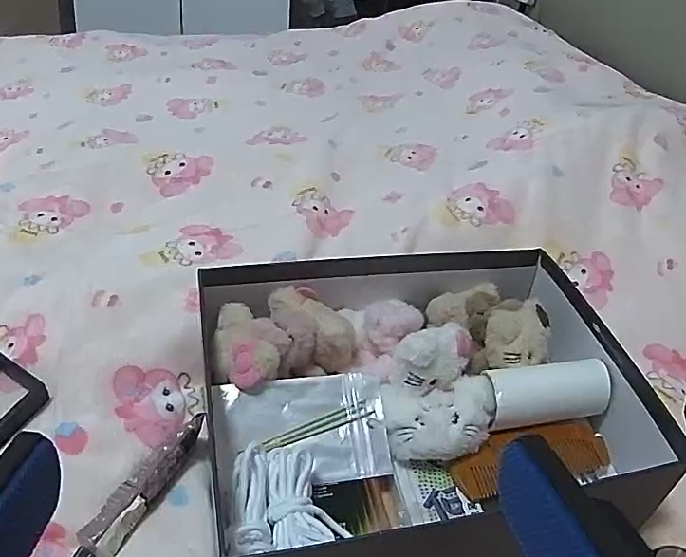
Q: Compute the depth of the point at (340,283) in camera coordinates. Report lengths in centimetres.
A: I'd estimate 46.1 centimetres.
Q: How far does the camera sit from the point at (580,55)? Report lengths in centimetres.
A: I'd estimate 105.8 centimetres.
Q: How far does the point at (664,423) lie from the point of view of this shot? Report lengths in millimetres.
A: The camera is 347 millimetres from the point at (664,423).
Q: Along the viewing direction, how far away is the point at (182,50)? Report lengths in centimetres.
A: The depth is 110.2 centimetres.
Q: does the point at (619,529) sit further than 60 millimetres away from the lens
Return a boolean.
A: true
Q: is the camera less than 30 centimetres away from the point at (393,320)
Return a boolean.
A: false
